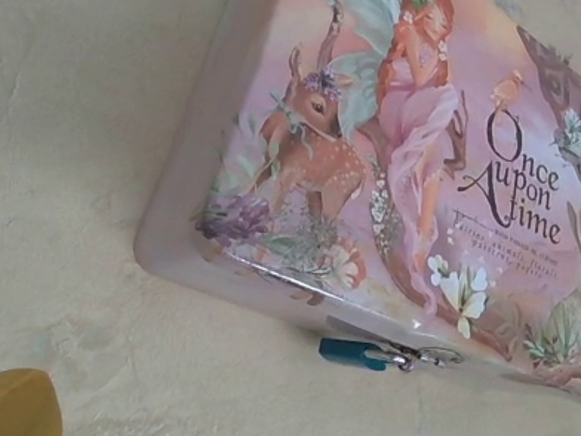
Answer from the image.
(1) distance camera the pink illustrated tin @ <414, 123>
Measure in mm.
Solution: 245mm.
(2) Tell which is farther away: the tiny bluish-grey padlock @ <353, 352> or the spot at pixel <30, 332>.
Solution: The tiny bluish-grey padlock @ <353, 352>.
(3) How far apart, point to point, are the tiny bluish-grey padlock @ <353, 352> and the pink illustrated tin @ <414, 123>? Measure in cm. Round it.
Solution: 11cm.
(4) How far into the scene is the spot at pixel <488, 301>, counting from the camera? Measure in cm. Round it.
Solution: 25cm.
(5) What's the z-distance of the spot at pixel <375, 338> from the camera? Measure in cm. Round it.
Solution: 25cm.
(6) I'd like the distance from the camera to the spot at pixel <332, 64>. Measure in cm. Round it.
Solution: 23cm.
